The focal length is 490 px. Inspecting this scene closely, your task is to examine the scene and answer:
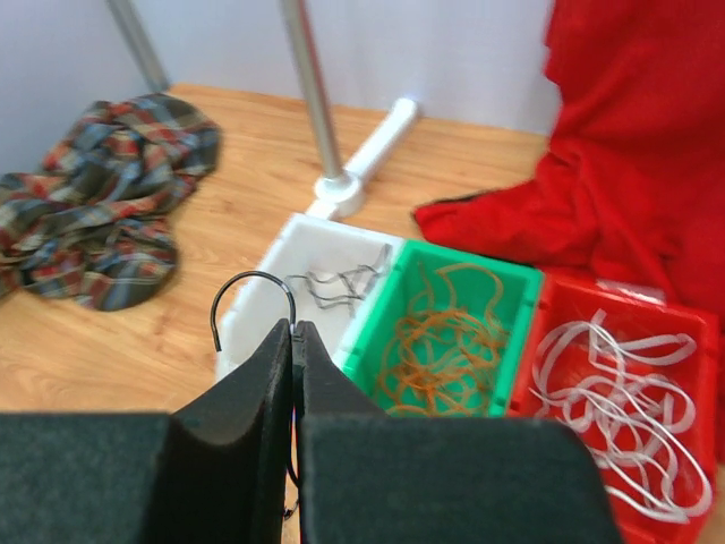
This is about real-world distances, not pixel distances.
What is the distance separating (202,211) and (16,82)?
331 millimetres

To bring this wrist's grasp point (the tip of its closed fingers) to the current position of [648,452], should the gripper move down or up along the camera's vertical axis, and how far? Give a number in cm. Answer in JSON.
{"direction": "down", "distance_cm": 11.1}

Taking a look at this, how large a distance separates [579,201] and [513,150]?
177 millimetres

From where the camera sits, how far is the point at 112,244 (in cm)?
56.0

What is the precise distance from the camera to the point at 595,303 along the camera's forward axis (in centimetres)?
40.3

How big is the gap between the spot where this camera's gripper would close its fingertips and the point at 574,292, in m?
0.319

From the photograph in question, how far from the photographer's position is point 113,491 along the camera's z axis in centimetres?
3.0

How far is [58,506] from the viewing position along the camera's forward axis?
0.029 m

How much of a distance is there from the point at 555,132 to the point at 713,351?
0.914ft

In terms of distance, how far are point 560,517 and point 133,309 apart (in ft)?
1.913

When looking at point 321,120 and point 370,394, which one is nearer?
point 370,394

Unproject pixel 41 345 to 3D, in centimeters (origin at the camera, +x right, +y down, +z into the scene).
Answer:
(-37.1, 8.5, 52.7)

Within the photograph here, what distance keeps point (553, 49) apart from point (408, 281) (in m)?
0.283

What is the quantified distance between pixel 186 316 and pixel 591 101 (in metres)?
0.474

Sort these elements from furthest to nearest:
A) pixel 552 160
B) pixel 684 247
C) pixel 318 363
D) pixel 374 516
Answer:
pixel 552 160 > pixel 684 247 > pixel 318 363 > pixel 374 516

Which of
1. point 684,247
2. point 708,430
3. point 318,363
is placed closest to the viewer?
point 318,363

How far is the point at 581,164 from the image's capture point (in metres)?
0.488

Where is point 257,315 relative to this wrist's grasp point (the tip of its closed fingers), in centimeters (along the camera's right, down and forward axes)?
(-8.0, 2.3, 31.0)

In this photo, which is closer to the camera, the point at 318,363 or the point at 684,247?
the point at 318,363

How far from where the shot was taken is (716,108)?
1.241 feet

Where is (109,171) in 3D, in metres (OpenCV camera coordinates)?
(-0.323, -0.128, 0.589)

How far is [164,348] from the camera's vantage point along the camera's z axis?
1.659ft

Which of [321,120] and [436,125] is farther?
[436,125]

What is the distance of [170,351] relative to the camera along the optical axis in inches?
19.77

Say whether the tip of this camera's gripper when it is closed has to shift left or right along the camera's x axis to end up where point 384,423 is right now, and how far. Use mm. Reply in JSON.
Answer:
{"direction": "right", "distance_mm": 22}

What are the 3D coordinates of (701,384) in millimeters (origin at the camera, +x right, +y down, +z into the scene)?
(226, 75, 347)

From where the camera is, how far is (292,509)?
0.188ft
